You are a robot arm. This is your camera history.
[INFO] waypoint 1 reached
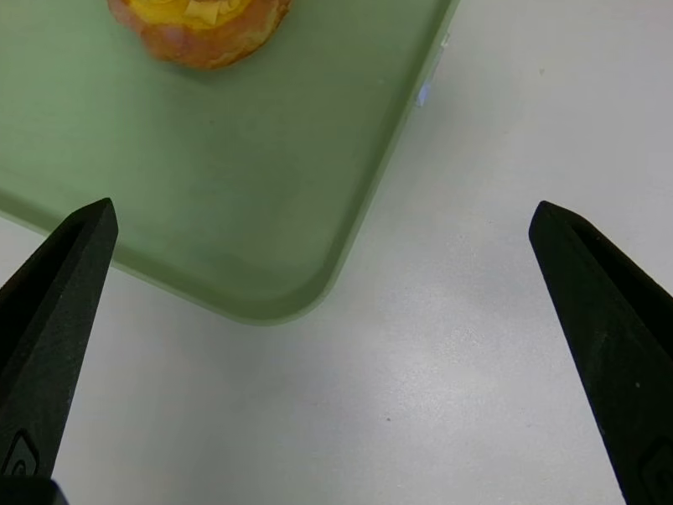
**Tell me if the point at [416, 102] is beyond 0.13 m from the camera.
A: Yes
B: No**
A

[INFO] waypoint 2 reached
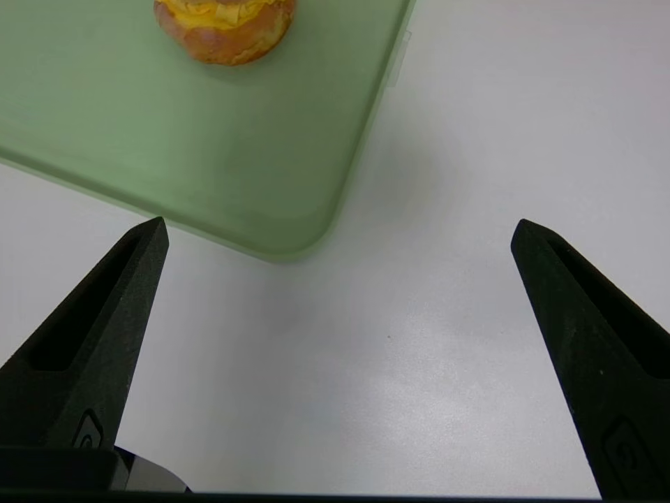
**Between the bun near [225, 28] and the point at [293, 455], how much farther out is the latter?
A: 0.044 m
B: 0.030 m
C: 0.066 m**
A

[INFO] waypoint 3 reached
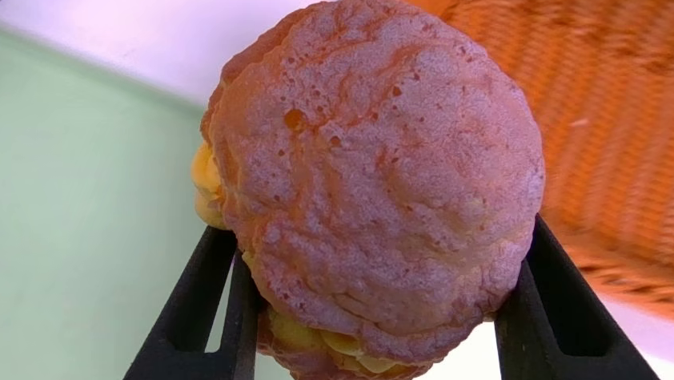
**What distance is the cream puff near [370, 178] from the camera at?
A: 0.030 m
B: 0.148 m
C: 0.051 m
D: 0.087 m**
D

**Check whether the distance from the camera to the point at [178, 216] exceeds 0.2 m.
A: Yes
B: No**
A

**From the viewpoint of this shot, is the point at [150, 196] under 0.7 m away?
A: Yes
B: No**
A

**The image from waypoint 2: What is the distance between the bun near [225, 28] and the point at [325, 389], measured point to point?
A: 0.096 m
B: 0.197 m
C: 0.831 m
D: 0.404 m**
B

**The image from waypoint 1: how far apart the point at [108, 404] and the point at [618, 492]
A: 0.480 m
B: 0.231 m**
B

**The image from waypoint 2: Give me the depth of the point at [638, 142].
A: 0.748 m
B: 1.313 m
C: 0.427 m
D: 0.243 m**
D

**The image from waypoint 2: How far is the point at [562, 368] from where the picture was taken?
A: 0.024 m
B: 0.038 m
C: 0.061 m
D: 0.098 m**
D

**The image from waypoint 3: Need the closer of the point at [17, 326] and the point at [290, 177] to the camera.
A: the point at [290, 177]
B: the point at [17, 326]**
A

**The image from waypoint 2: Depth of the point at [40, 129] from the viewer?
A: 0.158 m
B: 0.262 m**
B

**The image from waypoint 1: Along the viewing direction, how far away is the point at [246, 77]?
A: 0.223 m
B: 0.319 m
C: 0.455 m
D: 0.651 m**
A

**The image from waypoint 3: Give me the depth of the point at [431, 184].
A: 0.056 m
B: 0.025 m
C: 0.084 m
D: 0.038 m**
C

